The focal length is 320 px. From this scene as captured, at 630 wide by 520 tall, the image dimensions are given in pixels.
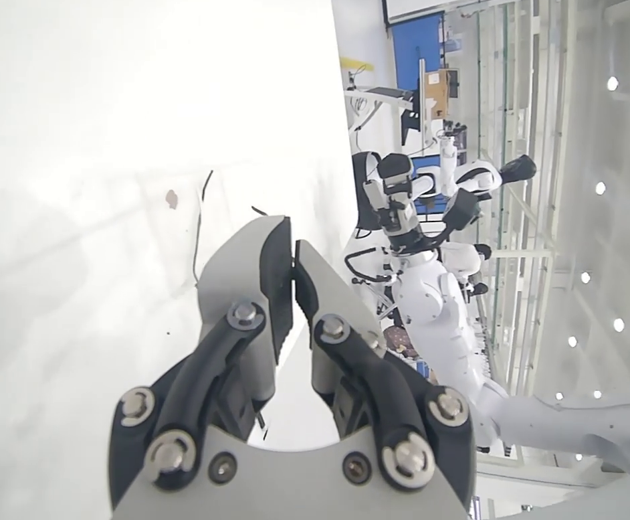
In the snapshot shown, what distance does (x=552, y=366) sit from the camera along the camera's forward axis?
5.92 m

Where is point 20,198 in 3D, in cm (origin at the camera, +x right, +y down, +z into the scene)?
(-13.6, -2.8, 13.2)

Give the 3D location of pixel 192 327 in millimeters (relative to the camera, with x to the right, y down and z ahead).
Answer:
(-95, 53, 245)

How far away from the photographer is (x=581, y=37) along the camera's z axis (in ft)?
13.95

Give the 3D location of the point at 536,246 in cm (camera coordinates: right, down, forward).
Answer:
(369.6, -22.2, 550.6)

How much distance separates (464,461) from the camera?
70 mm

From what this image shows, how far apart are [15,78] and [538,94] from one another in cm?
635.3

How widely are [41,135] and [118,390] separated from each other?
147 mm

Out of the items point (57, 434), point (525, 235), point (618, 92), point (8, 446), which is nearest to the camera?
point (8, 446)

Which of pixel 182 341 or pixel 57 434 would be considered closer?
pixel 57 434

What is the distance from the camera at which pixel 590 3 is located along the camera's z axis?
3.95 m

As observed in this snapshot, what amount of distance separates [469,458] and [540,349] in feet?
23.69

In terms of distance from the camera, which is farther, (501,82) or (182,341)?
(501,82)

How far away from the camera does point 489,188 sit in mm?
2472

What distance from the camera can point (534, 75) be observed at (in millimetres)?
4733

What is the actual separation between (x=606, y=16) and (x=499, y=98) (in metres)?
1.66

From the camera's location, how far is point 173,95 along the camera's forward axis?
22.3 centimetres

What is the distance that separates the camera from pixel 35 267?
0.458 ft

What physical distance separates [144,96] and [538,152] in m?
6.30

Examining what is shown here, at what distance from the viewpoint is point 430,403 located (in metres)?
0.08

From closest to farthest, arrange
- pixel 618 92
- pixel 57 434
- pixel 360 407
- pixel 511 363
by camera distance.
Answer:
1. pixel 360 407
2. pixel 57 434
3. pixel 618 92
4. pixel 511 363

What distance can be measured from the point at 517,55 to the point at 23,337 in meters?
6.40
